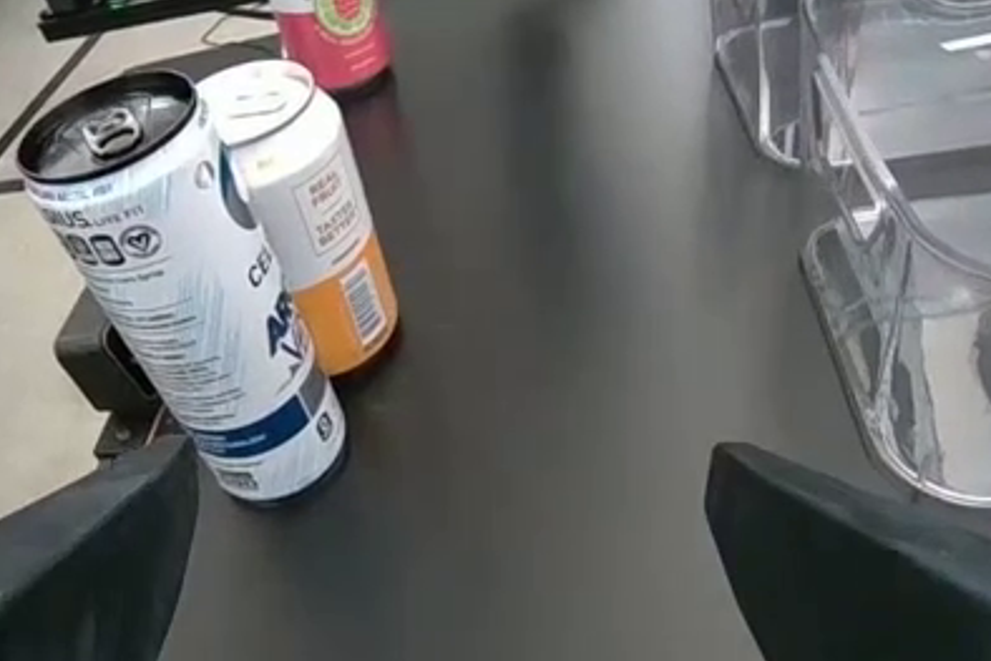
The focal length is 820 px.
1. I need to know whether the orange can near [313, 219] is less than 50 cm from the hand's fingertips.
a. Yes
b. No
a. Yes
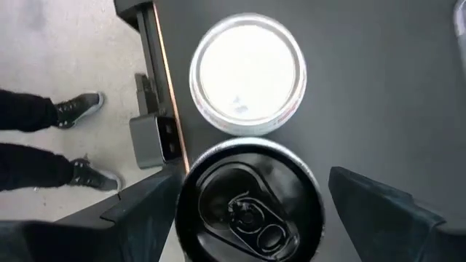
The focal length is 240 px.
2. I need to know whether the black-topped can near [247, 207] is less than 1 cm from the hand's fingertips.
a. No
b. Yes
a. No
